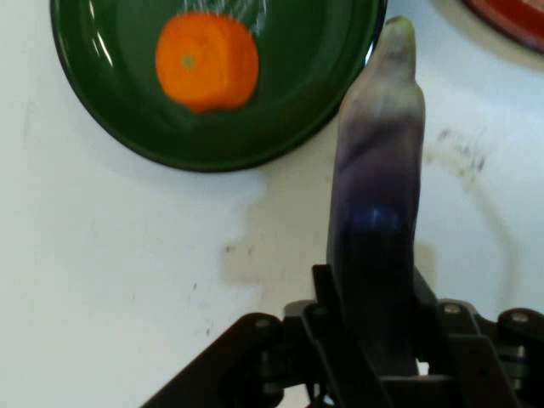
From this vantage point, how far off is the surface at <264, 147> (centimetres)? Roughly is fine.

about 34 cm

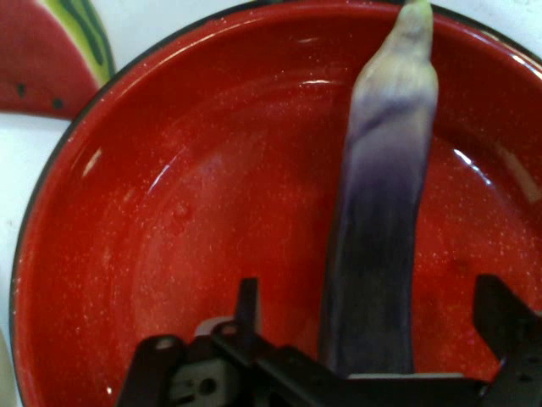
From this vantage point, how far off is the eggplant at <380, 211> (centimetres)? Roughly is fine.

about 19 cm

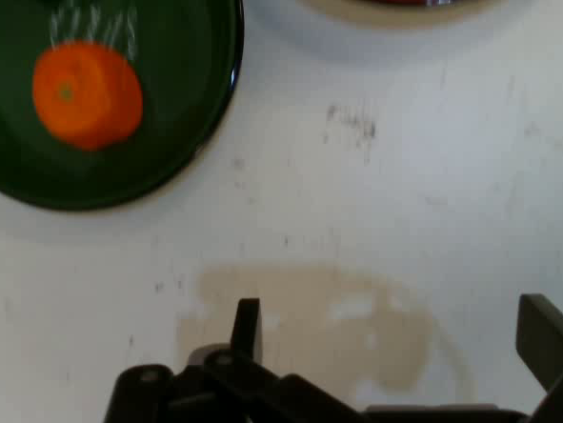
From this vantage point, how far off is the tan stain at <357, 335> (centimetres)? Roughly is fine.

about 39 cm

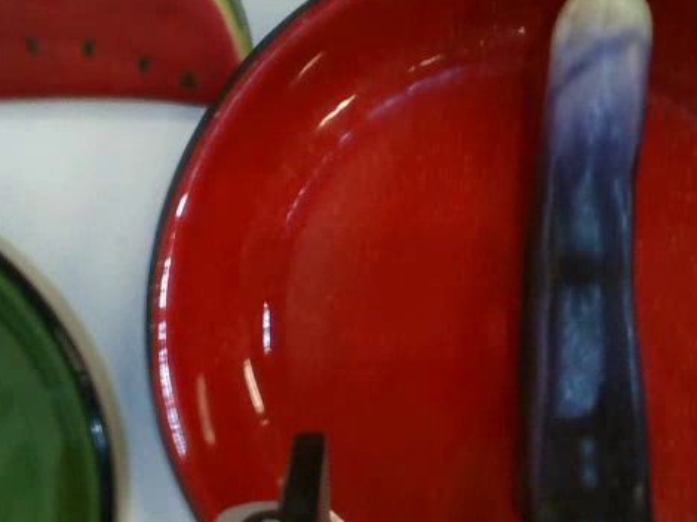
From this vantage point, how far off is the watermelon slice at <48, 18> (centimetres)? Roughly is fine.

about 32 cm

